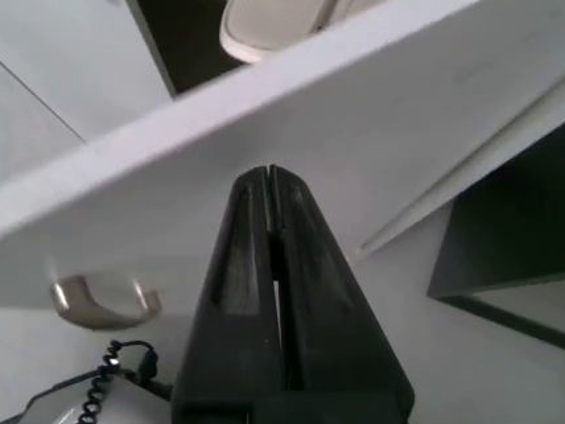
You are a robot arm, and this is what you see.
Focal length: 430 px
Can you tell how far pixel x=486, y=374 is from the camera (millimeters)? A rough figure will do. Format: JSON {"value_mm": 917}
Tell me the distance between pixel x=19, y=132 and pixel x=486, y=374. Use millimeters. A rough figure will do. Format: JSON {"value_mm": 1210}
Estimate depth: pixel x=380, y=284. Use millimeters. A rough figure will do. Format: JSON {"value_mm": 939}
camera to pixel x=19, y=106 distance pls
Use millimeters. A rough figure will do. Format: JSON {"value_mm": 1041}
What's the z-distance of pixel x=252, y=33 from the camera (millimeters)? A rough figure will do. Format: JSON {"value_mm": 373}
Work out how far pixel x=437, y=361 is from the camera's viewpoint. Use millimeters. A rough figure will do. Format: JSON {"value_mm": 917}
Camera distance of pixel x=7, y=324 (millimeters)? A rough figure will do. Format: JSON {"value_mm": 968}
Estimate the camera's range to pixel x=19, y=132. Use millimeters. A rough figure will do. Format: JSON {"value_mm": 1028}
